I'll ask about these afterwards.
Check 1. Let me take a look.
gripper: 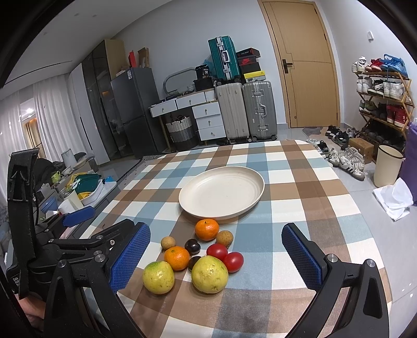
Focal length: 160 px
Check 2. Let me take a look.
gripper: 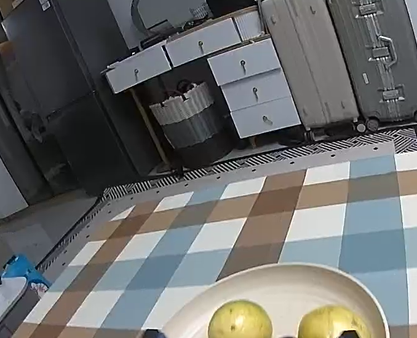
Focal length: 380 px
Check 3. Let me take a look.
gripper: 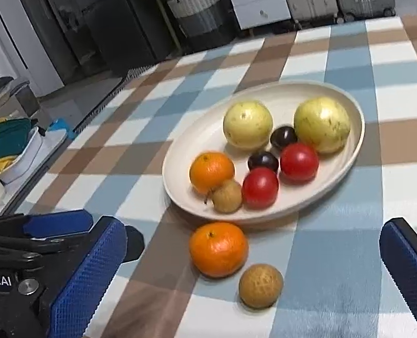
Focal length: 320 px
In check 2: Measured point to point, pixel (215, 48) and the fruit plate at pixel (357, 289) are 73.3 inches apart.
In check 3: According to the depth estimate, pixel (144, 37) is 90.8 inches from the camera.
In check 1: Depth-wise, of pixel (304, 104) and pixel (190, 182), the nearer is pixel (190, 182).
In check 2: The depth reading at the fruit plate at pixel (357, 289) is 10.4 inches.
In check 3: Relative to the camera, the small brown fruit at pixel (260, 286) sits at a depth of 7.1 inches.
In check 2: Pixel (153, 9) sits 97.2 inches from the camera.
